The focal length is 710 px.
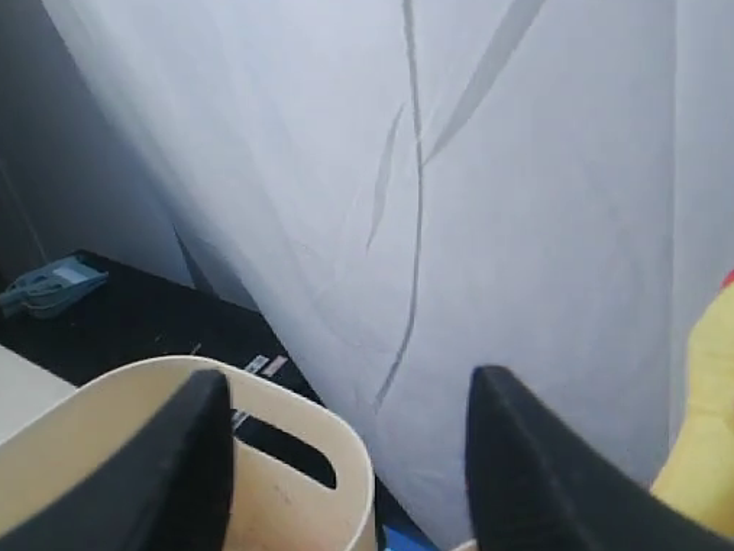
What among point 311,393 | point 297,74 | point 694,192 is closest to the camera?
point 694,192

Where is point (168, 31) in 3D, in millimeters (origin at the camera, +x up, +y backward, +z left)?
(192, -549, 156)

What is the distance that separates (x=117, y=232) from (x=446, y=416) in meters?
0.869

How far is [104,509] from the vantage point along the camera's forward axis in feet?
0.254

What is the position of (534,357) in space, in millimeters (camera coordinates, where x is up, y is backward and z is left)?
(-55, -490, -113)

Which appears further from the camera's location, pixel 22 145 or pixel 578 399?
pixel 22 145

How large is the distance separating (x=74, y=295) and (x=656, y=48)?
100.3 centimetres

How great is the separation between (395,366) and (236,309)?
0.503m

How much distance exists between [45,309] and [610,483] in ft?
3.735

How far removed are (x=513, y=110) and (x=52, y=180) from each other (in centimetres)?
118.1

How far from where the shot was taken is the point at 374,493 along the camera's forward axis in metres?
0.286

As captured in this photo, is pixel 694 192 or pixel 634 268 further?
pixel 634 268

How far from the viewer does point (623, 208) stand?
0.382 metres

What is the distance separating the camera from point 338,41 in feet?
1.424

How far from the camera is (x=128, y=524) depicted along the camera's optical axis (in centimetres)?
7.4

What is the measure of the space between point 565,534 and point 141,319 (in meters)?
1.052

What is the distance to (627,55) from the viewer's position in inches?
12.98

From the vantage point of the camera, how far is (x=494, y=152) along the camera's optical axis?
411 mm

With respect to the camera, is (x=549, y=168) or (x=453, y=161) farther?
(x=453, y=161)

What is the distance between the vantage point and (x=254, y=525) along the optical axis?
429 mm

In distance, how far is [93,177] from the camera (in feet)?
3.986

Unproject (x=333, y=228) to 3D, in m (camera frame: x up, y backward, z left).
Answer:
(0.036, -0.546, 0.026)

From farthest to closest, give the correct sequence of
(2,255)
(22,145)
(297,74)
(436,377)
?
(2,255) → (22,145) → (436,377) → (297,74)
